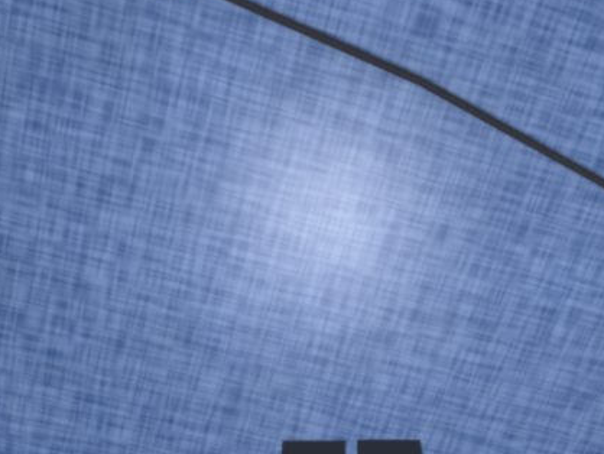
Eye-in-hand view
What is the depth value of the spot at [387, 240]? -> around 33.9 cm
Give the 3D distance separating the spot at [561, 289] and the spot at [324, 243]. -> around 10.8 cm
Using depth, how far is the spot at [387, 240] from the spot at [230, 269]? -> around 7.0 cm
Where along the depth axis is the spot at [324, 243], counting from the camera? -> around 34.0 cm
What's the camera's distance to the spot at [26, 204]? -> around 33.7 cm
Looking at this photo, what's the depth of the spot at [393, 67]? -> around 30.9 cm
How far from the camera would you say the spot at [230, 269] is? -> around 34.5 cm
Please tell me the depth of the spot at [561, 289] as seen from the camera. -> around 34.5 cm
